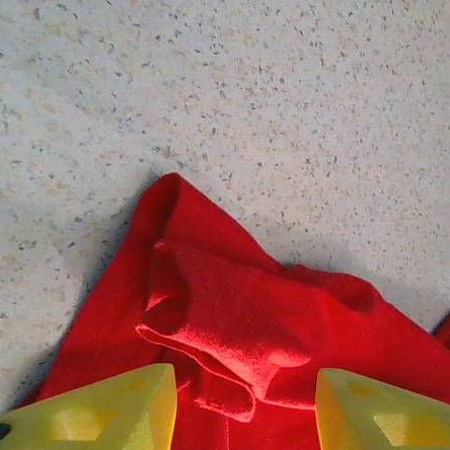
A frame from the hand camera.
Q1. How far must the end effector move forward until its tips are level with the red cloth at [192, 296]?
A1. 7.9 cm

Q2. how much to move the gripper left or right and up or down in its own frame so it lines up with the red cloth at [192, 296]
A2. 2.4 cm to the left, 2.9 cm down

